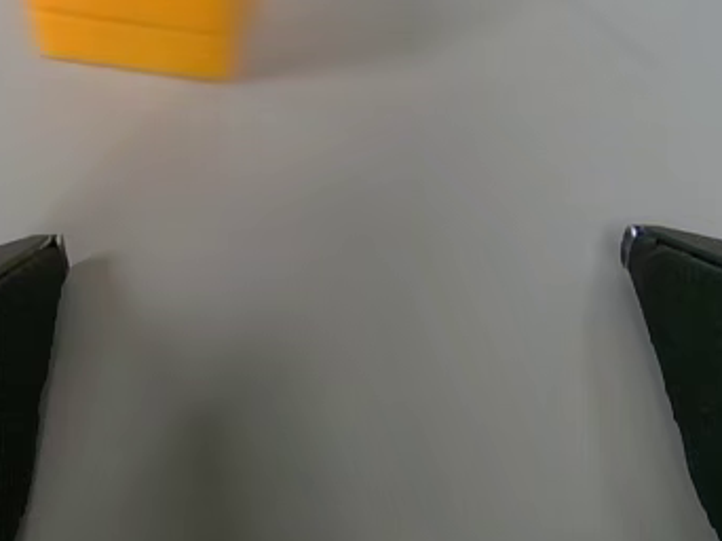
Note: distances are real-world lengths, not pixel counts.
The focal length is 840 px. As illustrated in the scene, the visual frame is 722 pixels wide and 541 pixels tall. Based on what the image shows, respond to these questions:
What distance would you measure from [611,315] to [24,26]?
0.09 meters

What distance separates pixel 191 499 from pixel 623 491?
46mm

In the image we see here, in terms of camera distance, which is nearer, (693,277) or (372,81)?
(693,277)

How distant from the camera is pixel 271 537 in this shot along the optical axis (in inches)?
3.34

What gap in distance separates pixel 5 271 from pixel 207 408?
0.03 meters

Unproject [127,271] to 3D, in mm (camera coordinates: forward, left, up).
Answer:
(100, 28, 0)

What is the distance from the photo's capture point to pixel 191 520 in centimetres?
8.5

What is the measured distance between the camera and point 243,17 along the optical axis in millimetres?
117

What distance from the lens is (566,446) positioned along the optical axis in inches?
3.76

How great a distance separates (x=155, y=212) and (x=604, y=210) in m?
0.06

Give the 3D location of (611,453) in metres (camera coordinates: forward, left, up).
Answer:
(0.096, -0.028, -0.020)

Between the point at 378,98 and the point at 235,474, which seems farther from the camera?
the point at 378,98

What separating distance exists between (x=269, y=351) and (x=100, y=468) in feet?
0.07

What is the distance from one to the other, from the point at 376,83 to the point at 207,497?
0.06 metres

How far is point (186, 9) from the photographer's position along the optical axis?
107mm

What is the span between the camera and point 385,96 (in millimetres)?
120

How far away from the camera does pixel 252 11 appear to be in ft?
0.40

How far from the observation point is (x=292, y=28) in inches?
4.92

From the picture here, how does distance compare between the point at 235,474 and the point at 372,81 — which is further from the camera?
the point at 372,81

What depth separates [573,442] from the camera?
9.6cm

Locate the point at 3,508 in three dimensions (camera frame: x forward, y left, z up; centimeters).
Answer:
(7.3, 3.2, -2.1)
